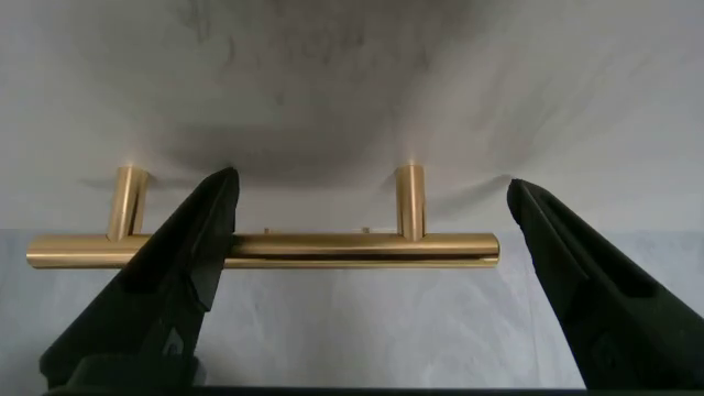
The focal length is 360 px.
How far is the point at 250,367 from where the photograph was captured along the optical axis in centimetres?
46.7

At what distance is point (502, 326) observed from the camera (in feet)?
1.55

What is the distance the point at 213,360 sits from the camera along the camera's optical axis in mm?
470

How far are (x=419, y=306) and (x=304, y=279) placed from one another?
15.9 centimetres

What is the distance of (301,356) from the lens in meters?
0.47

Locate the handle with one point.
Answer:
(330,248)

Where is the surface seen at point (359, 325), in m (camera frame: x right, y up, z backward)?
(0.012, -0.171, -0.476)

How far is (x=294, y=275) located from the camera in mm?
488

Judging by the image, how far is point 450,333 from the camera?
0.47 meters

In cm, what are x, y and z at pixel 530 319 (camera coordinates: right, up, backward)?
(24.0, -16.4, -47.3)

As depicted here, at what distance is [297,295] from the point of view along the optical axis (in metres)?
0.48

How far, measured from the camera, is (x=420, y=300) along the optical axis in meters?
0.48

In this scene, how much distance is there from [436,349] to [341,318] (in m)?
0.13

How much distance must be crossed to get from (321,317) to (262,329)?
3.17 inches

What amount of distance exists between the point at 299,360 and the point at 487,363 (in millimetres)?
245
